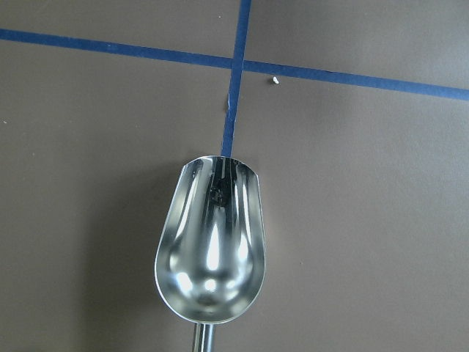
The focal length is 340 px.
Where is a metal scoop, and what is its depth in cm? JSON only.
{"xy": [210, 254], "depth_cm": 31.1}
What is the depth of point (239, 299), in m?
0.302
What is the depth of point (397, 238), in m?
0.342
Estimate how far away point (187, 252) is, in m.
0.308
